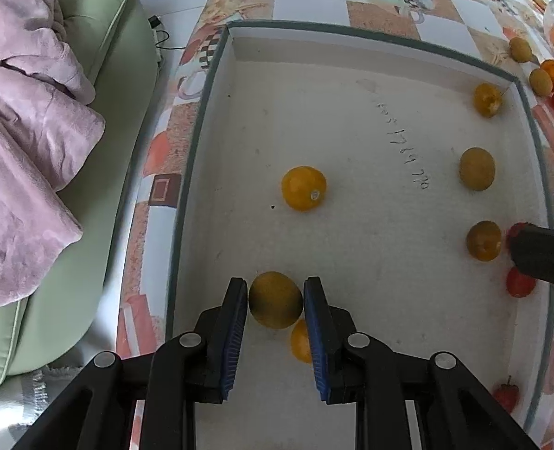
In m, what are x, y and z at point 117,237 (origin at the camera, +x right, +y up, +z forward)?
(-0.425, -0.036, 0.678)

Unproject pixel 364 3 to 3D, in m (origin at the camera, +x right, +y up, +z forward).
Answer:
(0.080, 0.199, 0.192)

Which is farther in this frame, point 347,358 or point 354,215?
point 354,215

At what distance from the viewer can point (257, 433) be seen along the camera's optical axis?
12.8 centimetres

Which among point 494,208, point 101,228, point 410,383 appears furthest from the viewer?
point 101,228

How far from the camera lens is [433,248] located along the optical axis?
14.2 centimetres

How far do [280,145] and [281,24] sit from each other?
7.6cm

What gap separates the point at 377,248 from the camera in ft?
0.472

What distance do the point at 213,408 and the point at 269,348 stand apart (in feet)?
0.162

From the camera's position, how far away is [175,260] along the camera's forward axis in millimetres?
116

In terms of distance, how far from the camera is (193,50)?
0.183 m

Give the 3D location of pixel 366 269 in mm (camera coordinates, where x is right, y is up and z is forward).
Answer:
(46, -23, 142)

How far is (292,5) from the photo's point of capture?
0.618 feet

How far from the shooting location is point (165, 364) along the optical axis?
6.7 centimetres

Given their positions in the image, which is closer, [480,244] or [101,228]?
[480,244]

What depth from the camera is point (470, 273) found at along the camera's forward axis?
13.9 centimetres

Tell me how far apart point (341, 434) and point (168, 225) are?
0.510 feet

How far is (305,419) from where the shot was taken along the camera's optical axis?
12.9 centimetres

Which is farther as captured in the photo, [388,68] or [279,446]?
[388,68]

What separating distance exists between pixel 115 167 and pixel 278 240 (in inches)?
22.73

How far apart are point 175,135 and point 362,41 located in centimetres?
13.1

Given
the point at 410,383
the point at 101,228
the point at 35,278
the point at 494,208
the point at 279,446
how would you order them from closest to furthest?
the point at 410,383 < the point at 279,446 < the point at 494,208 < the point at 35,278 < the point at 101,228

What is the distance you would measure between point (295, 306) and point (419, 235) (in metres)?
0.081
